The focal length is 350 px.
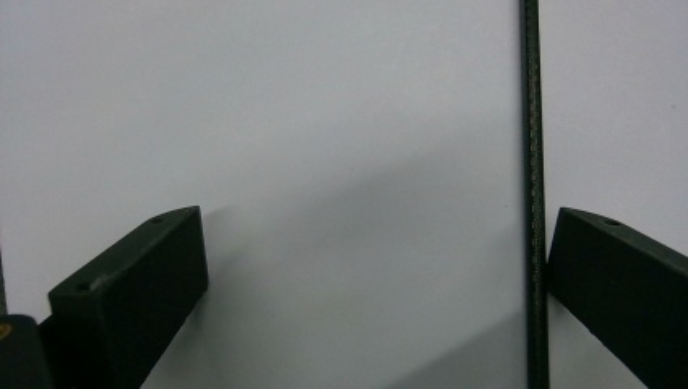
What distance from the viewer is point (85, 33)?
142 mm

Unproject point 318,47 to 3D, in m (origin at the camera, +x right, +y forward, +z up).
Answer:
(-0.010, 0.132, 0.055)

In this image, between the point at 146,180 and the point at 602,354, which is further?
the point at 146,180

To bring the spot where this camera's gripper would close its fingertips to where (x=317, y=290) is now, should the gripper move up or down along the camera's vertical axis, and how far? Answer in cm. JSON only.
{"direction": "down", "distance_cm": 2.1}

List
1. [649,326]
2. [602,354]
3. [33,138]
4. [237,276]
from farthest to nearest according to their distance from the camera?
[33,138] > [237,276] > [602,354] > [649,326]

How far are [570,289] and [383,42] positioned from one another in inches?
3.99

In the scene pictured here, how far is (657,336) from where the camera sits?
6.1 cm

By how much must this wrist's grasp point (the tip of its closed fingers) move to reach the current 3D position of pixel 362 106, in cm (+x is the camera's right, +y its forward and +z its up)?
(-0.3, 1.0, 3.8)

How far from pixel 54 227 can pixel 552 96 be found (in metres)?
0.175

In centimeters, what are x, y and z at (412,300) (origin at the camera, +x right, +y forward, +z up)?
(2.0, 10.1, -3.0)

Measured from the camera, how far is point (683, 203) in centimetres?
10.7

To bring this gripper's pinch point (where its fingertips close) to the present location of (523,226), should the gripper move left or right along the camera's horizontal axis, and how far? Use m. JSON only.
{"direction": "right", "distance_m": 0.045}

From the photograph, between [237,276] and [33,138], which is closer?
[237,276]

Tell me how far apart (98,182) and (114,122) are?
0.92 inches

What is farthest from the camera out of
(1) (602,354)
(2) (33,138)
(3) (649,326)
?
(2) (33,138)

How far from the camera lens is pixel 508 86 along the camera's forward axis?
12.4 cm

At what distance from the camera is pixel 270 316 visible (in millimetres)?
103

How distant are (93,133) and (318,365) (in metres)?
0.113

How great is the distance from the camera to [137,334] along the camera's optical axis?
0.061m

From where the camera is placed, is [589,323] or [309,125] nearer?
[589,323]

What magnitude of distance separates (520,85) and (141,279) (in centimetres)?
12.8

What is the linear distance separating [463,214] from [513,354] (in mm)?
41

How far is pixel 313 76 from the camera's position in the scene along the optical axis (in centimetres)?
12.8

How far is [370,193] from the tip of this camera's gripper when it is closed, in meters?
0.008

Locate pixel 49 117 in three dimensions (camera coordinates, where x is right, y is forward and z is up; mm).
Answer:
(-110, 131, 29)

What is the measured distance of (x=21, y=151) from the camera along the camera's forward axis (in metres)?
0.126

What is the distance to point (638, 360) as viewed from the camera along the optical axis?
0.213ft
